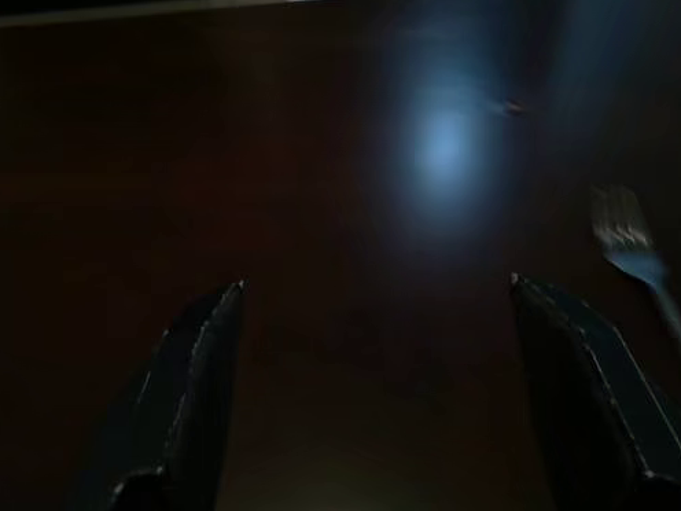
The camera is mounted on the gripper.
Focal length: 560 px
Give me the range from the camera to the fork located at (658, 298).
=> In this image, the depth of the fork located at (658, 298) is roughly 27.3 centimetres.
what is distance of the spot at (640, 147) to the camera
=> In camera coordinates, the spot at (640, 147) has a depth of 36.6 centimetres.
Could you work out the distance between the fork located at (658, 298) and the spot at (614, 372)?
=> The distance of the fork located at (658, 298) from the spot at (614, 372) is about 22.7 centimetres.
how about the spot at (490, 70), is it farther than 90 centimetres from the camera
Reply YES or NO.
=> NO
